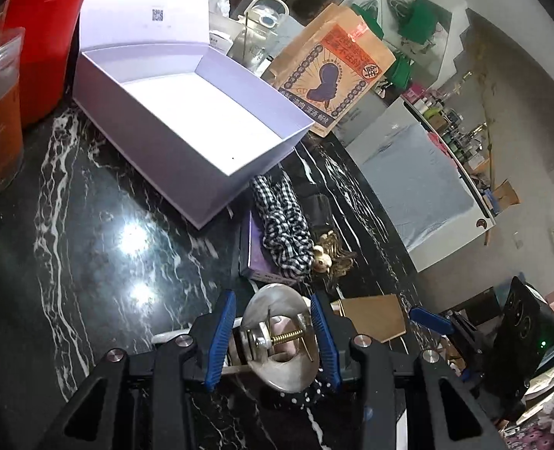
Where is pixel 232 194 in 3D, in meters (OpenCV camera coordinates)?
(-0.038, -0.026, 0.199)

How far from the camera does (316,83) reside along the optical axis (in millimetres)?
350

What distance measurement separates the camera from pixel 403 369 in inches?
2.45

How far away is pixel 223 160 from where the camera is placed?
0.235 m

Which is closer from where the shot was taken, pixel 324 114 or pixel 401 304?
pixel 401 304

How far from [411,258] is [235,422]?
1.712m

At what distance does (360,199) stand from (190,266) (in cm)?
32.2

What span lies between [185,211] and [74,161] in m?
0.111

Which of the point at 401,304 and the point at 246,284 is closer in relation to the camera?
the point at 246,284

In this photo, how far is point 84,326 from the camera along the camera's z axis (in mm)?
92

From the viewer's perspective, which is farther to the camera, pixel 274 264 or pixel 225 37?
pixel 225 37

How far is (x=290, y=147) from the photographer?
0.976 feet

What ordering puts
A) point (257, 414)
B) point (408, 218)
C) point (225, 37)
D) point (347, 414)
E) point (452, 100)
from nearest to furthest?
point (257, 414), point (347, 414), point (225, 37), point (408, 218), point (452, 100)

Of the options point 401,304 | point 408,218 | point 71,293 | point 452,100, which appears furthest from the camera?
point 452,100

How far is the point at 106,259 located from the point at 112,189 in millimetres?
60

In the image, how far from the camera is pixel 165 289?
0.137 metres

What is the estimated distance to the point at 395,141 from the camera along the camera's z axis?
0.873 metres

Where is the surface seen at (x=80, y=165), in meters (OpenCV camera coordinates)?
(-0.158, -0.051, 0.138)

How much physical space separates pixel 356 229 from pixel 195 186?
24.4cm

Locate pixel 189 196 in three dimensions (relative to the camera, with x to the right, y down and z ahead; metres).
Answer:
(-0.064, -0.021, 0.163)

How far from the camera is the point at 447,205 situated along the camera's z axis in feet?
2.528

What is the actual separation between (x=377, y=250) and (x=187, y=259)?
0.277 meters

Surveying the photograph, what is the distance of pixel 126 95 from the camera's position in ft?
0.438
